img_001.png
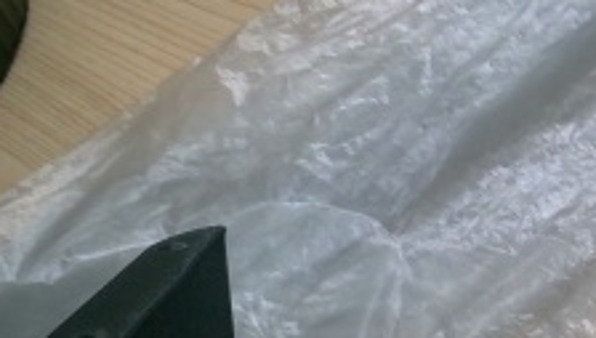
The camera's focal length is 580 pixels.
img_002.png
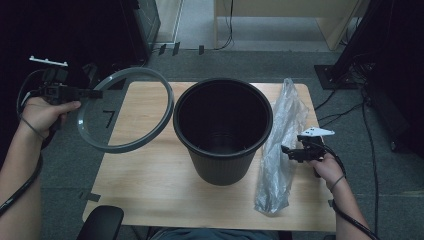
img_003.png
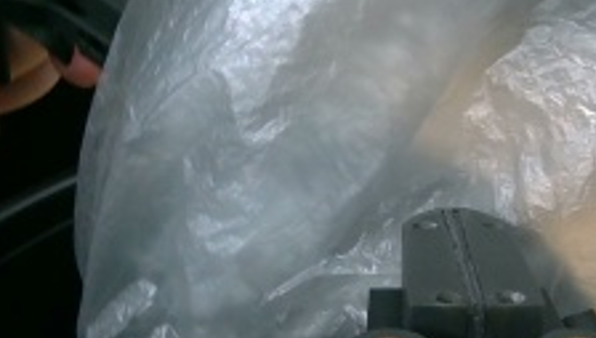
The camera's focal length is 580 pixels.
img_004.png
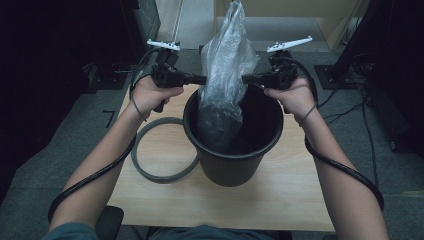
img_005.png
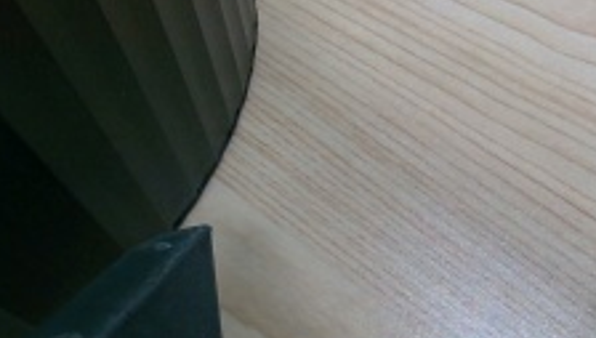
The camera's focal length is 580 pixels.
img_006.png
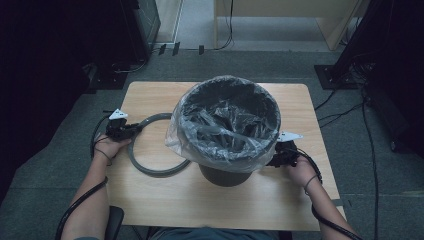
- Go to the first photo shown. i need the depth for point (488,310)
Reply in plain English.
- Maybe 11.1 centimetres.
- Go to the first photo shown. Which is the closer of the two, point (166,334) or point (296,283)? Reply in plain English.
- point (166,334)
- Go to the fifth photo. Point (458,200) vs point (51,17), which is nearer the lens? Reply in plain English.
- Point (51,17).
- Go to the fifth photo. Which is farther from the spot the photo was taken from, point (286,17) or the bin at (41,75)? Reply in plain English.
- Looks like point (286,17).
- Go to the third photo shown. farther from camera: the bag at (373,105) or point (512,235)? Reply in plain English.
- The bag at (373,105) is farther.
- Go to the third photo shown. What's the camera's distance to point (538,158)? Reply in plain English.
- I'd estimate 10.6 centimetres.
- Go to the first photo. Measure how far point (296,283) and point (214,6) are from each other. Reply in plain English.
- Roughly 11.1 centimetres in a straight line.
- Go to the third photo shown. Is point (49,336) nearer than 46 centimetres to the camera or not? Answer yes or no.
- yes
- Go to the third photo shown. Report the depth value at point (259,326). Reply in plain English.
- Maybe 11.9 centimetres.
